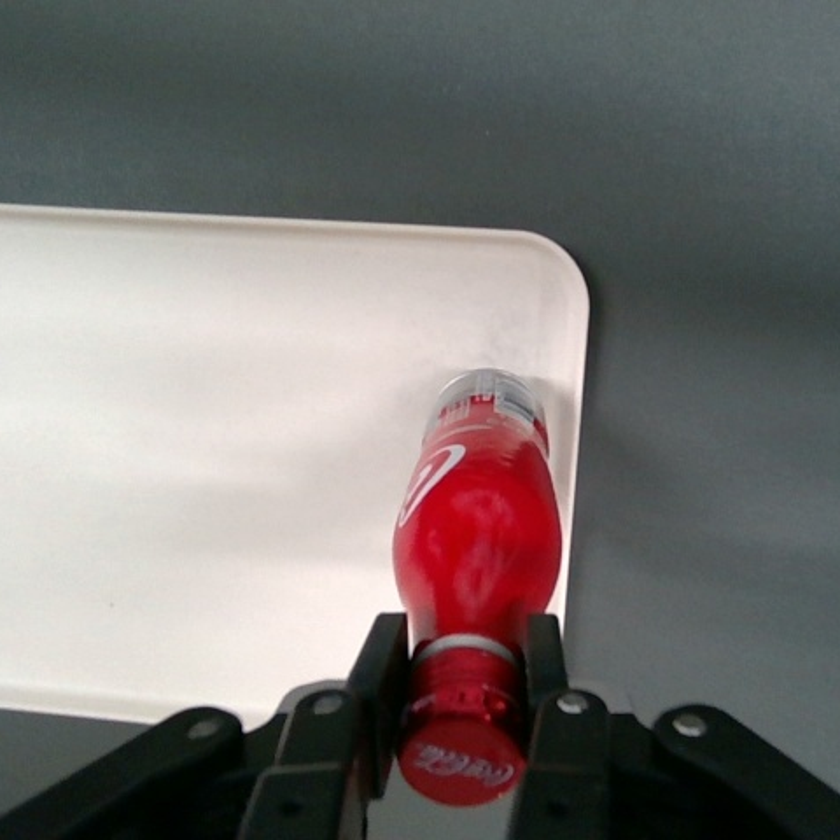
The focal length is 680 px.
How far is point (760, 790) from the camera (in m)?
0.087
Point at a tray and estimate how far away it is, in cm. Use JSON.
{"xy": [195, 455], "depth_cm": 34.4}
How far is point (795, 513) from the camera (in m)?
0.329
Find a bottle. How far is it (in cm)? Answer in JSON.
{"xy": [475, 525], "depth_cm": 17.7}
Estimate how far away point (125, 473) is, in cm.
34.8
